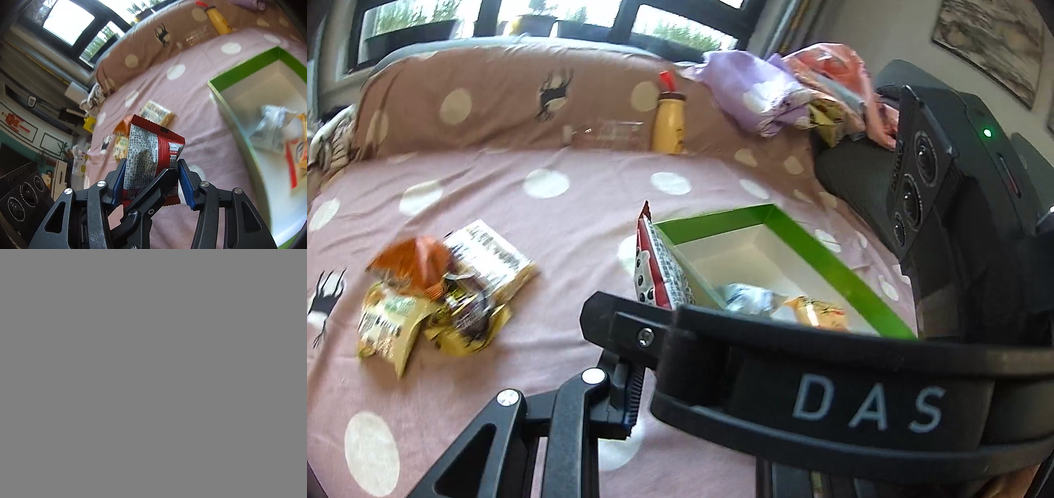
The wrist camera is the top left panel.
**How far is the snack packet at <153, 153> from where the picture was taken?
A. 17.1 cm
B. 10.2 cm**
B

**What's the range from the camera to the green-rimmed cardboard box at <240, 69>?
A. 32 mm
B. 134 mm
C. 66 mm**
B

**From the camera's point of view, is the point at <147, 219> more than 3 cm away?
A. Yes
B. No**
A

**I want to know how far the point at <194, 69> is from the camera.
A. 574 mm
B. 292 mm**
B

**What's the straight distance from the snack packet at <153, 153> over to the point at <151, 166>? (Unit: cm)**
1.2 cm

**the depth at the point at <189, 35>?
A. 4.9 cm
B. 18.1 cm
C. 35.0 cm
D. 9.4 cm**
C

